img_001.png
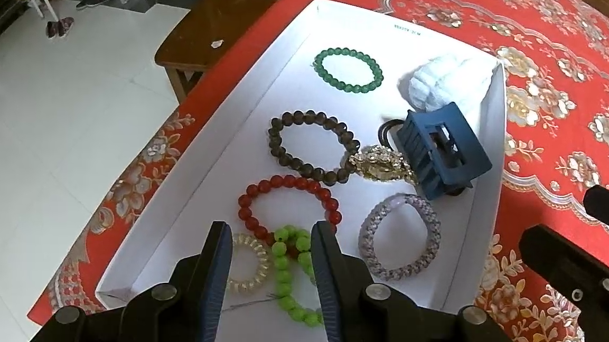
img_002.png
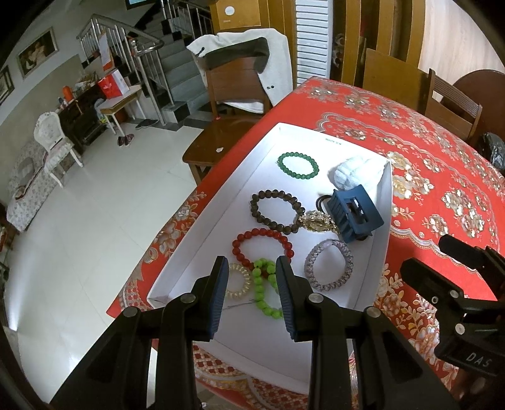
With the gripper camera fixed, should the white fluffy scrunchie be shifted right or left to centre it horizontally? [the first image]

left

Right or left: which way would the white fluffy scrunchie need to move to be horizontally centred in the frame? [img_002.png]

left

